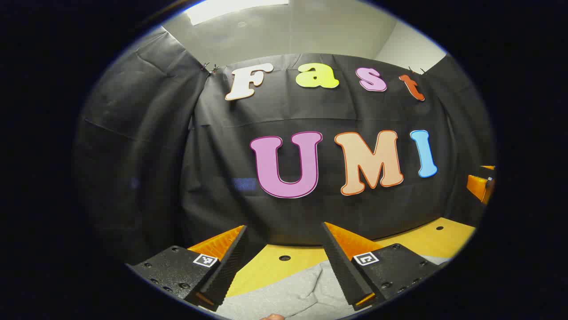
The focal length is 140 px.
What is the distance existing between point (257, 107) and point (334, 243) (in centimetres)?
74.0

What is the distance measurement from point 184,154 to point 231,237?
2.398ft

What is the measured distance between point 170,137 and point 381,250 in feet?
2.61

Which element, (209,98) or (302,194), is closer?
(302,194)

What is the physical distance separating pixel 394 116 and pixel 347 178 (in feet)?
1.68

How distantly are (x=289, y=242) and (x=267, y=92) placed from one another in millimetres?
918

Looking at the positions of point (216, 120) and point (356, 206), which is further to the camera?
point (216, 120)

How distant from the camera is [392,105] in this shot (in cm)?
59.1

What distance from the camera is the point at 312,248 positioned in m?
0.57

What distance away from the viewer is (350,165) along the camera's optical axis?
57.1 cm

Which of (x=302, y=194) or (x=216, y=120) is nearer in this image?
(x=302, y=194)

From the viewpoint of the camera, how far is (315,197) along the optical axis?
1.942ft

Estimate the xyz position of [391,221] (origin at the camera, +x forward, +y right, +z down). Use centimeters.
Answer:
(48.9, 52.6, 33.1)

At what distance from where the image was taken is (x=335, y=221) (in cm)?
56.5

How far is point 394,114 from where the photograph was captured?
58.0cm

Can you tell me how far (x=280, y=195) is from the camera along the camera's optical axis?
614 millimetres

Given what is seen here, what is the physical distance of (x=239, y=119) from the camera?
2.258ft

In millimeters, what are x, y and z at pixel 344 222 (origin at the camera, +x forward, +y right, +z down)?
(555, 278, 314)

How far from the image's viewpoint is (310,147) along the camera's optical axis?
59.2 cm

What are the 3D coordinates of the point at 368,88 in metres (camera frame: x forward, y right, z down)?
(0.637, 0.507, -0.501)

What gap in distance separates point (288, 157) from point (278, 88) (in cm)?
45.1
